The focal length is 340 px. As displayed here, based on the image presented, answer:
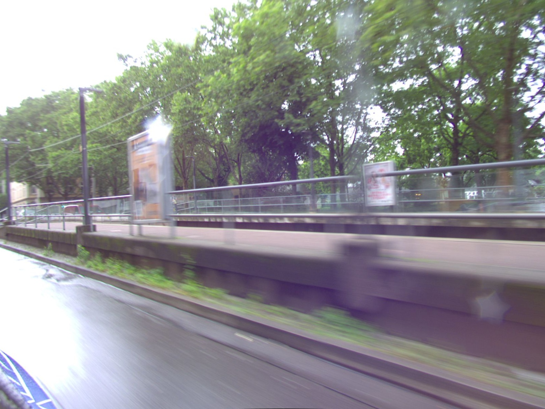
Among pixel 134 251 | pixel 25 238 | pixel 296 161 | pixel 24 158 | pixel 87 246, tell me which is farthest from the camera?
pixel 24 158

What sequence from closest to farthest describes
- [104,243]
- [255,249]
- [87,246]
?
[255,249] < [104,243] < [87,246]

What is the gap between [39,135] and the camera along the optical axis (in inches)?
2286

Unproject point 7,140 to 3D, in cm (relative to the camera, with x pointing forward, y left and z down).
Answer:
(5694, 4298, -1017)

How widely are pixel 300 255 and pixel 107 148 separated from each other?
45.3 m

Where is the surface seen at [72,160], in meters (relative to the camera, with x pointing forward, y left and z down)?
(45.85, 26.25, -5.61)

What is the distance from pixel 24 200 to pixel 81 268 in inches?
3402

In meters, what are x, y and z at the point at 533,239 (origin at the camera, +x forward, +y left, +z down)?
(9.87, -7.82, 1.02)

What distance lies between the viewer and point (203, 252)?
5.76 meters

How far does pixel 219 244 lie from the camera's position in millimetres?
6972

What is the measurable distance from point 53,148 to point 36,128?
1103 centimetres

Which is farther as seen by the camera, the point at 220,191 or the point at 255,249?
the point at 220,191

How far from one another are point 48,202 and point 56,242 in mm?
70822

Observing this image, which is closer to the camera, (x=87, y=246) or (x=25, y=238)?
(x=87, y=246)

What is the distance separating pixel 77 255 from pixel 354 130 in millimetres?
7873

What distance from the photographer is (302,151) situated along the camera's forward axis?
2239 centimetres

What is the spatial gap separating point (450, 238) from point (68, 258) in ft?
40.3

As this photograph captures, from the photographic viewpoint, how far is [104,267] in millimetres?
8594

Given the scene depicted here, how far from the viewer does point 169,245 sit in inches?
290

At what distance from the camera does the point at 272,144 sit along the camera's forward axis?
23.3m

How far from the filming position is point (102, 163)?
3757 centimetres

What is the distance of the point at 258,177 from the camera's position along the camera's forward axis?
36338mm

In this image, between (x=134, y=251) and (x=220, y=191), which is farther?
(x=220, y=191)
